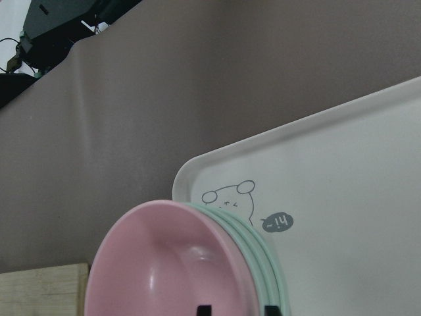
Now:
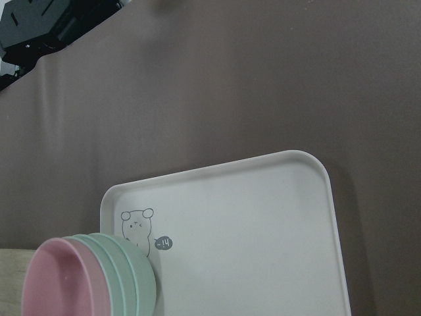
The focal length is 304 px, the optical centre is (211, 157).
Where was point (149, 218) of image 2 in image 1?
[249, 194]
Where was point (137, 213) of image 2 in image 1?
[228, 190]
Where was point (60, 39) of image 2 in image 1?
[101, 16]
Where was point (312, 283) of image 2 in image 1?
out of view
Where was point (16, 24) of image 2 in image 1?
[46, 13]
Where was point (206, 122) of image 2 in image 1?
[323, 59]
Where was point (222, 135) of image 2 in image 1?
[352, 68]
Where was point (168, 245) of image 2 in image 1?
[287, 224]
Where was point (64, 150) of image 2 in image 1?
[110, 136]
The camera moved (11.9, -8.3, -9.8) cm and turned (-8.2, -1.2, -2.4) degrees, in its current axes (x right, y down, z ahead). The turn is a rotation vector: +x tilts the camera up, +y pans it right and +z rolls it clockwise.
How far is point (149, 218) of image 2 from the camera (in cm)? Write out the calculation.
Same point in image 1: (249, 194)
Lens distortion: small
Without the rotation = (249, 194) rotated by (8.2, 1.2, 2.4) degrees = (255, 152)
Shift in x = 255 - 149 = 106 px
Pixels from centre = 255 - 211 = 44 px
Depth = (focal length × move right - pixels from centre × move ahead) / shift = (304 × 11.9 - 44 × (-9.8)) / 106 = (3617.6 - (-431.2)) / 106 = 4048.8 / 106 = 38.2 cm
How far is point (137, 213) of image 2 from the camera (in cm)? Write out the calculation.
Same point in image 1: (228, 190)
Lens distortion: small
Without the rotation = (228, 190) rotated by (8.2, 1.2, 2.4) degrees = (234, 147)
Shift in x = 234 - 137 = 97 px
Pixels from centre = 234 - 211 = 23 px
Depth = (focal length × move right - pixels from centre × move ahead) / shift = (304 × 11.9 - 23 × (-9.8)) / 97 = (3617.6 - (-225.4)) / 97 = 3843 / 97 = 39.6 cm
